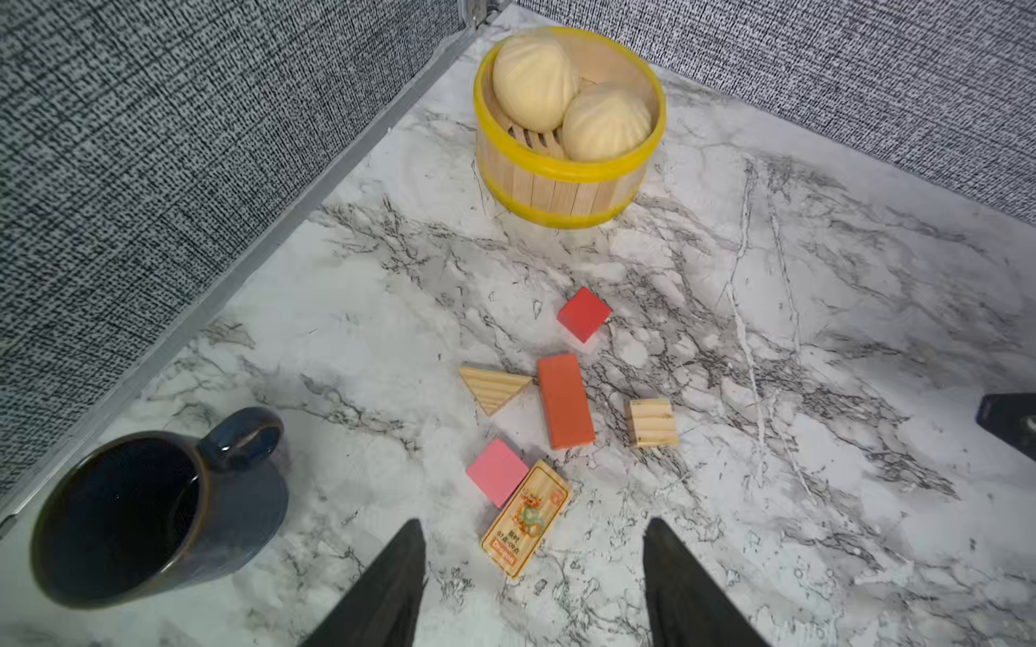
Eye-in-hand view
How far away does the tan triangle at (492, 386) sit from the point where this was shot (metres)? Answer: Roughly 0.254 m
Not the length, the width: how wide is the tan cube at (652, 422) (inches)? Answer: Roughly 1.4 in
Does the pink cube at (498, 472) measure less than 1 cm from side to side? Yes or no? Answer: No
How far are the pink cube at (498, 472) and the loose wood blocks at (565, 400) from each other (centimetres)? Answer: Roughly 6.3 cm
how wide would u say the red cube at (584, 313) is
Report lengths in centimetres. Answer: Roughly 3.1 cm
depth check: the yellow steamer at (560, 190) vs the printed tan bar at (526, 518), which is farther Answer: The yellow steamer
